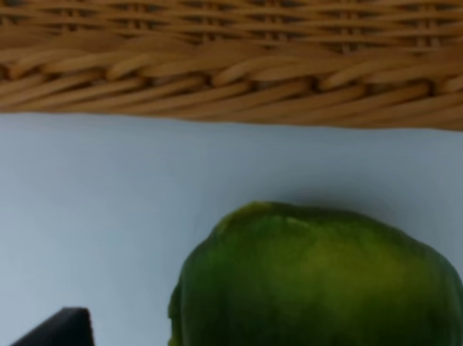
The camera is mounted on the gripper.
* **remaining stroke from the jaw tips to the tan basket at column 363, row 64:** 36 mm
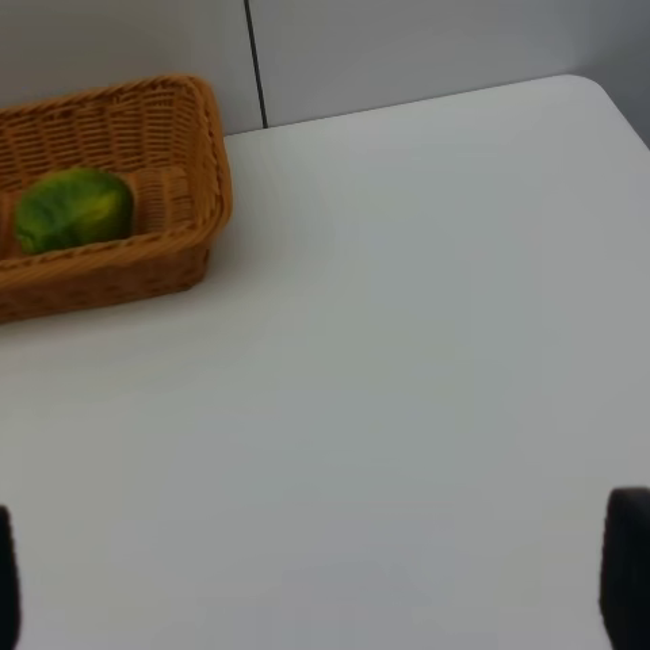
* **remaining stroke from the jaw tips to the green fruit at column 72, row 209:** 419 mm
